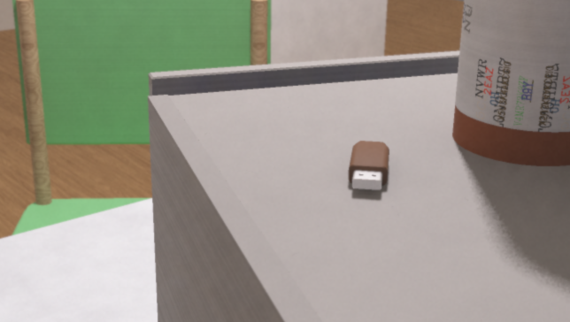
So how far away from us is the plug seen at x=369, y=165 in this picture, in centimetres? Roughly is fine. 34
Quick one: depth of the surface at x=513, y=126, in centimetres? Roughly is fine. 36
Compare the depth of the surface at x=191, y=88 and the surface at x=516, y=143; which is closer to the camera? surface at x=516, y=143
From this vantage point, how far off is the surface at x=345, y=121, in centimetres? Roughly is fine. 42
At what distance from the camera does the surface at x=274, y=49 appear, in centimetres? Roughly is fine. 243
